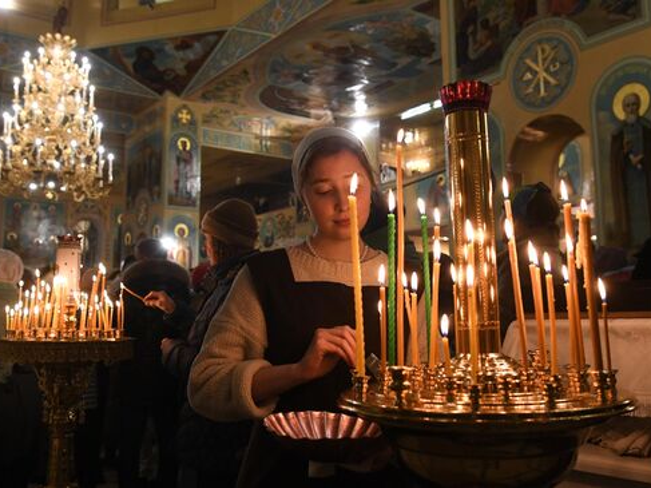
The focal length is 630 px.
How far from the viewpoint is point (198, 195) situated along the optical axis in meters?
12.7

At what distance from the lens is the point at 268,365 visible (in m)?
1.26

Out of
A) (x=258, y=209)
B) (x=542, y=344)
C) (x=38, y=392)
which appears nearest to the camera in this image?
(x=542, y=344)

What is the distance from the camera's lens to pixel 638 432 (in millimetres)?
2068

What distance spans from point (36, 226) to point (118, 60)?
745 cm

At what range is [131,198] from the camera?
13719 millimetres

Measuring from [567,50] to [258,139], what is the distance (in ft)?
28.6

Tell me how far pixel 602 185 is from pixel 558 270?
13.1 feet

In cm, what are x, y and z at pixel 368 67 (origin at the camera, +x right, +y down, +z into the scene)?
(77, -319, 1138)

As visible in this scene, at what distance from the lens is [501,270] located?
2.41 meters

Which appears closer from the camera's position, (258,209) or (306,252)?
(306,252)

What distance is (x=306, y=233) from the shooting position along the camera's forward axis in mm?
16098

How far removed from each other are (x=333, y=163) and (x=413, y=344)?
0.54m

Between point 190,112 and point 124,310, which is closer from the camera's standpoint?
point 124,310

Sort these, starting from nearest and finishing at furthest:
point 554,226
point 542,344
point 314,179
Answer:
point 542,344
point 314,179
point 554,226

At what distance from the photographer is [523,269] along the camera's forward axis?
2539 millimetres

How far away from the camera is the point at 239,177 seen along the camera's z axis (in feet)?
56.6

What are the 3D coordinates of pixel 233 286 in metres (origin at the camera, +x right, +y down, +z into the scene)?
(-0.21, 0.10, 1.43)

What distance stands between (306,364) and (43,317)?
269 centimetres

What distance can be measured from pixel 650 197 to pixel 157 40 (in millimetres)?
8619

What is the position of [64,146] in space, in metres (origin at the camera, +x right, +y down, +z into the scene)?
(-3.40, -1.27, 8.22)

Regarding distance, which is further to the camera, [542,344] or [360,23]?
[360,23]

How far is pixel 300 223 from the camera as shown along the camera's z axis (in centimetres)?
1665
